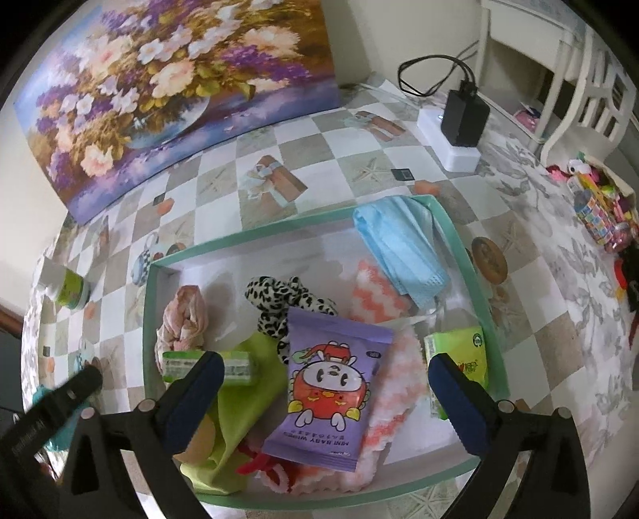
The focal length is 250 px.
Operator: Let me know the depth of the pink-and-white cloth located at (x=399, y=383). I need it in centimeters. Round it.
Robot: Approx. 15 centimetres
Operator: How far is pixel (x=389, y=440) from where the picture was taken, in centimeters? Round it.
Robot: Approx. 14 centimetres
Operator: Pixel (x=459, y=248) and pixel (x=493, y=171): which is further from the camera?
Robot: Pixel (x=493, y=171)
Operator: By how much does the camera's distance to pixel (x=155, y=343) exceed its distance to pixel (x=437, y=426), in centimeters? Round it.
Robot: Approx. 3 centimetres
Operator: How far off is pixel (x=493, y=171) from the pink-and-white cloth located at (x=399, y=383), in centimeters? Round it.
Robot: Approx. 30 centimetres
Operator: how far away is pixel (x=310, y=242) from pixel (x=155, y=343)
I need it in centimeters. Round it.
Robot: Approx. 18 centimetres
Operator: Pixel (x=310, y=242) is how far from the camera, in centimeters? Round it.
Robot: Approx. 23 centimetres
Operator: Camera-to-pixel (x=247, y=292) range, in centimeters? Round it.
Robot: Approx. 18 centimetres
